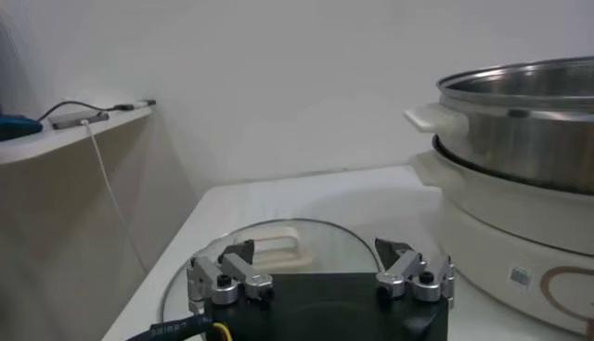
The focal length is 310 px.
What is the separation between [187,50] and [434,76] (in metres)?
0.531

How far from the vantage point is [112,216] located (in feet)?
2.591

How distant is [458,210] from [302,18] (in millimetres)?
486

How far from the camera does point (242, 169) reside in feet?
2.426

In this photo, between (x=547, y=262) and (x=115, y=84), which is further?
(x=115, y=84)

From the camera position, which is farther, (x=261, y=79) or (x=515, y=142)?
(x=261, y=79)

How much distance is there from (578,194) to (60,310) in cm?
122.6

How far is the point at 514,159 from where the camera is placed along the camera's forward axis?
257mm

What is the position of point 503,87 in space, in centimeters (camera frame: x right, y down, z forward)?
(28.9, -12.2, 42.9)

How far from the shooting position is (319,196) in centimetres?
62.3

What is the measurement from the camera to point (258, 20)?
0.623 metres

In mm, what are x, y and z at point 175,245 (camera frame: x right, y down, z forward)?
(-215, 124, 526)

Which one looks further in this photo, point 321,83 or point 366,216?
point 321,83

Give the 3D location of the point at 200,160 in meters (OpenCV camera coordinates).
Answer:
(-0.242, -0.031, 0.736)

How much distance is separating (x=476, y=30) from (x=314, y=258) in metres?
0.561

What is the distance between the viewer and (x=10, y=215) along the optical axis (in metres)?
0.795

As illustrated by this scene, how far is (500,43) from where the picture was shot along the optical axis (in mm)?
618

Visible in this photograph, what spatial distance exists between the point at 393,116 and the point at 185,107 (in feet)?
1.546

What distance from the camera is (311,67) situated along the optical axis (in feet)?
2.138

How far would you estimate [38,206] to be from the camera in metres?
0.782

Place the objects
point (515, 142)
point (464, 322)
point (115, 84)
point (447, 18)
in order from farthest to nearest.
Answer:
point (115, 84)
point (447, 18)
point (464, 322)
point (515, 142)

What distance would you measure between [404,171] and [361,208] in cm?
18.6

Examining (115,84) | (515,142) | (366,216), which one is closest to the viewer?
(515,142)
